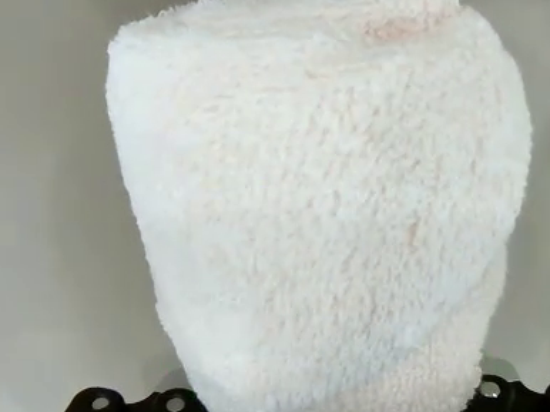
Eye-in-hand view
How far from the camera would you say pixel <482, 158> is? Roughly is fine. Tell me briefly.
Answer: 8 cm from the camera.
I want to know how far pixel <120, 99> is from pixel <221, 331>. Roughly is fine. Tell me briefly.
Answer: Close to 4 cm.
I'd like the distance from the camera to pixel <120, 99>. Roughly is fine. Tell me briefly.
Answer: It's 8 cm away.
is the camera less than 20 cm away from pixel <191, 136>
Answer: Yes.
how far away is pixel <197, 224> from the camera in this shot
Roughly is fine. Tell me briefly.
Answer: Looks like 8 cm.
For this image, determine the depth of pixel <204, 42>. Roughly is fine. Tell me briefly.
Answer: I'd say 7 cm.
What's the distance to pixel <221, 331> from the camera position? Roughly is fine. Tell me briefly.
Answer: It's 9 cm away.
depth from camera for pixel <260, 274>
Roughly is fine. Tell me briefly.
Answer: It's roughly 8 cm from the lens.
